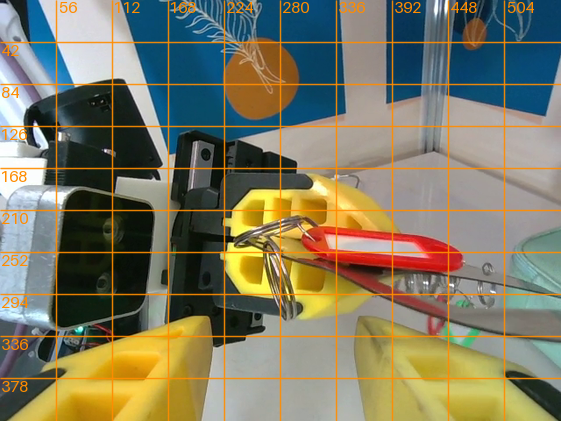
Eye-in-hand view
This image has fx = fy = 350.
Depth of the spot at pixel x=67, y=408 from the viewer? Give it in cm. 5.7
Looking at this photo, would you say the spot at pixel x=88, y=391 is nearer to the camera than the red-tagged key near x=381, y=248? Yes
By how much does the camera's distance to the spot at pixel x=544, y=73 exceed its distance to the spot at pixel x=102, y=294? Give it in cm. 48.7
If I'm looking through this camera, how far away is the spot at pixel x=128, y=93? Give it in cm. 20.6
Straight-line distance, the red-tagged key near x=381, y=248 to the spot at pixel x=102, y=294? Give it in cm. 8.8
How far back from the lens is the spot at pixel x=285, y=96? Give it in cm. 74.3
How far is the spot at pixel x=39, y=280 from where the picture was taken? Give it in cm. 9.3
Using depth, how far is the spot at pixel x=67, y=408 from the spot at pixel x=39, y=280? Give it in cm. 4.9
